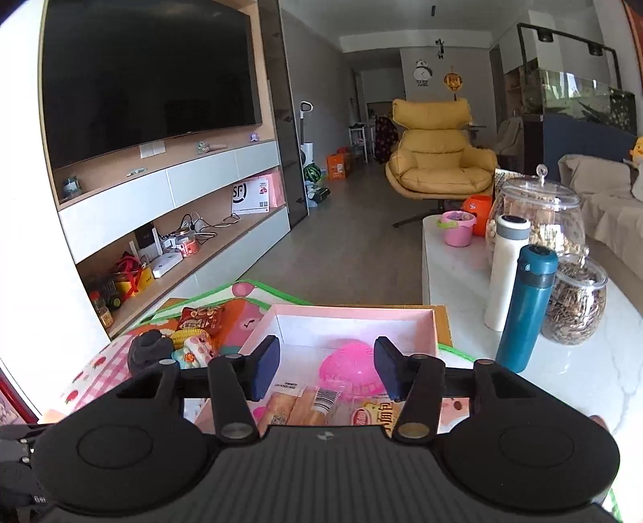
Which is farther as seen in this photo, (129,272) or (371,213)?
(371,213)

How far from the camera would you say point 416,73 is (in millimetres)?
4418

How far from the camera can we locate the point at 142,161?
3.838 ft

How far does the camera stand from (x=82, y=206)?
0.77m

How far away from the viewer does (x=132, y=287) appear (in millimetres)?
1101

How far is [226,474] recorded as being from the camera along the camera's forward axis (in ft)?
0.14

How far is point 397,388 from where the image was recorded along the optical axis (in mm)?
96

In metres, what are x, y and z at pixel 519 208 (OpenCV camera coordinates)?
(0.445, -0.144, 0.579)

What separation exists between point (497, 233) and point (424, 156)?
1.75 meters

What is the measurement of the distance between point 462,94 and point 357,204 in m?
3.61

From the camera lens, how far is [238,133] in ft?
6.10

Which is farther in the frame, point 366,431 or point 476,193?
point 476,193

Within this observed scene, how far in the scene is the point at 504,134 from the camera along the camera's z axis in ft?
11.27

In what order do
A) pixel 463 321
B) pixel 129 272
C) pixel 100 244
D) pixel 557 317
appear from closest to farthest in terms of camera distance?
1. pixel 557 317
2. pixel 463 321
3. pixel 100 244
4. pixel 129 272

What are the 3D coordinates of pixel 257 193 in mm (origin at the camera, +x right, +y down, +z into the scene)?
(-487, -553, 2041)

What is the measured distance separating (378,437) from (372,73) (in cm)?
645.1

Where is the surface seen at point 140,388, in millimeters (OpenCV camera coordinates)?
(-55, 34, 71)

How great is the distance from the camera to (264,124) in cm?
200.3

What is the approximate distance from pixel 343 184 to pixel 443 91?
2930 mm

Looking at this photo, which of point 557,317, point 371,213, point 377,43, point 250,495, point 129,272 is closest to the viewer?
point 250,495

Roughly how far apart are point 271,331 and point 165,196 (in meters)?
1.11

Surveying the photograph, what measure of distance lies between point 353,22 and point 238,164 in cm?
389.5
